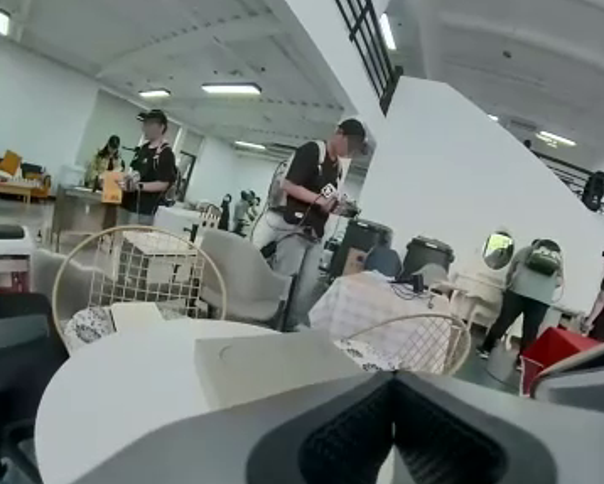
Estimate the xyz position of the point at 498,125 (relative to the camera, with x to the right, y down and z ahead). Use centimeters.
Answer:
(275.2, -181.1, 280.4)

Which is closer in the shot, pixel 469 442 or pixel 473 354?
pixel 469 442

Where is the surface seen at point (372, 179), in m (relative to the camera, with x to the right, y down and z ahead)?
(1.008, -0.949, 3.668)

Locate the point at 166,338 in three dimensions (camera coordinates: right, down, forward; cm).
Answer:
(-26.4, 17.5, 47.5)

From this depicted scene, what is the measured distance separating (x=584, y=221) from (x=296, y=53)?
448.3 cm

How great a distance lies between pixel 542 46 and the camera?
2701 mm

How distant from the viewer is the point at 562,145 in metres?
4.475

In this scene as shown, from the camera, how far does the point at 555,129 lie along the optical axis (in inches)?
169.90

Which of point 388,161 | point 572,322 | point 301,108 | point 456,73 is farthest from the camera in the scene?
point 456,73

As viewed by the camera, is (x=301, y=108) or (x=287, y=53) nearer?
(x=287, y=53)

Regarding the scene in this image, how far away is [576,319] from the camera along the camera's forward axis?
1809 millimetres

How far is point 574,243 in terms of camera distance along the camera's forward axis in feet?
7.216

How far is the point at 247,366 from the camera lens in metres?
0.369

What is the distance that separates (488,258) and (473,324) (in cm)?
95.6

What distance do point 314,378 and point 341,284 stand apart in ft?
3.145

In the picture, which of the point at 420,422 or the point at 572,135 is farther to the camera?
the point at 572,135

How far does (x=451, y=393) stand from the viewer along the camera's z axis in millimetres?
70

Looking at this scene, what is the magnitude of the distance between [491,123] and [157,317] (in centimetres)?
426.7

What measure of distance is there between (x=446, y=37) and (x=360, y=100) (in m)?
3.515

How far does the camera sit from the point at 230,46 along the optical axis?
2.871 meters

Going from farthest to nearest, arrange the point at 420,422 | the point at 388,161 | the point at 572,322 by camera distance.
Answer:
1. the point at 388,161
2. the point at 572,322
3. the point at 420,422

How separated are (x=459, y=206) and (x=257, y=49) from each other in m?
3.333

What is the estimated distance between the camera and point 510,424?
4.4 cm
